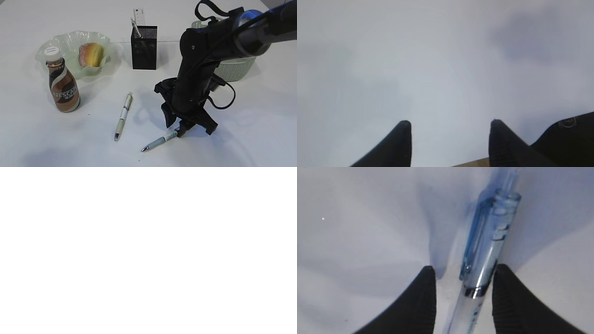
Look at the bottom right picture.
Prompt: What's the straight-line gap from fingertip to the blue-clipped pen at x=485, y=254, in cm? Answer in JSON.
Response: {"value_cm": 1.9}

